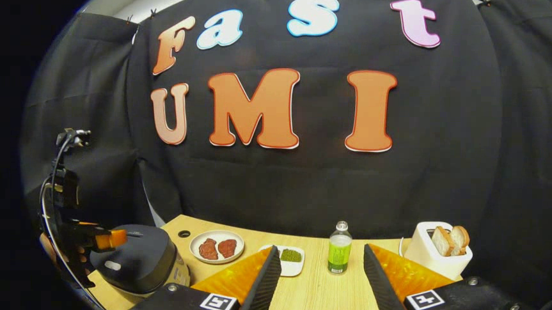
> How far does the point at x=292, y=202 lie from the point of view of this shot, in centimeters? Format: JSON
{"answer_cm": 74.2}
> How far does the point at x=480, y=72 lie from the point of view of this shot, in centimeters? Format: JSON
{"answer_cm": 42.1}
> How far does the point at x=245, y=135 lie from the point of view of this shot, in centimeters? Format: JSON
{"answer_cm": 74.0}
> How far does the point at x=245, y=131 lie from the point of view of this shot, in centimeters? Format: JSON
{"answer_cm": 73.6}
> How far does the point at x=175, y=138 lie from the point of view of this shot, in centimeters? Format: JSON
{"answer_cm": 81.6}
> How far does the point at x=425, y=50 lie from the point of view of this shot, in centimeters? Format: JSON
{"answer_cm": 48.5}
